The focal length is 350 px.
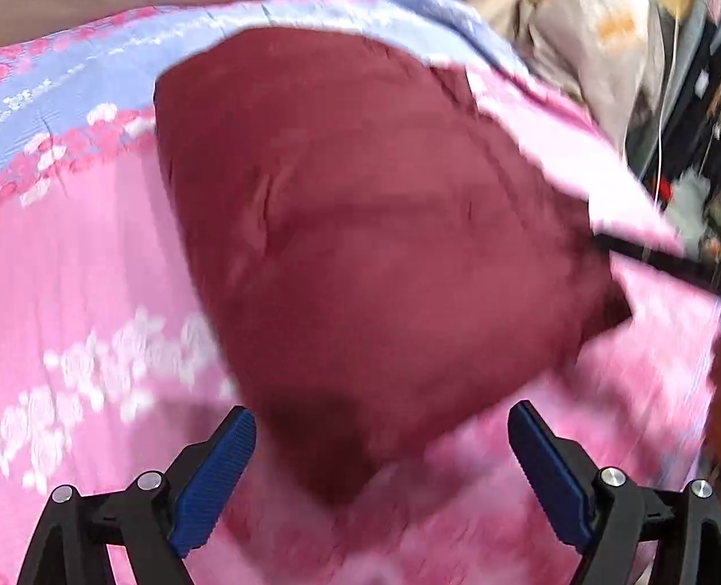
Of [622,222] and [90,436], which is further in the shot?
[622,222]

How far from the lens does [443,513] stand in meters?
0.153

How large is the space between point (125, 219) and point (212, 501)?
9.15 inches

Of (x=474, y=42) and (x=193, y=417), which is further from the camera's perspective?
(x=474, y=42)

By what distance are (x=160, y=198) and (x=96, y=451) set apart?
190 mm

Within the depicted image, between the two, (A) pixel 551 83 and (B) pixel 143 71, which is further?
(A) pixel 551 83

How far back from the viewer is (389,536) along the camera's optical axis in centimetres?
14.3

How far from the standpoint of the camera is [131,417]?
0.147 m

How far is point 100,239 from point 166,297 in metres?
0.088

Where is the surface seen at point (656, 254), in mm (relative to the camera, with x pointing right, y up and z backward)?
(161, 24, -142)

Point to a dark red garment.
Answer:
(381,223)

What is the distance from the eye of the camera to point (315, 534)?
0.452 ft

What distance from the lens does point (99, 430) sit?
13.7 cm

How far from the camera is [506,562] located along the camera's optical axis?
0.452 feet

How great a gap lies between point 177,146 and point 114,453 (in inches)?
7.36

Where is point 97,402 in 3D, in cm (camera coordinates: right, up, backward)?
(-14.4, -5.7, -14.5)

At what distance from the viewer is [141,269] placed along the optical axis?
0.644ft

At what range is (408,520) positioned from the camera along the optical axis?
0.149 m
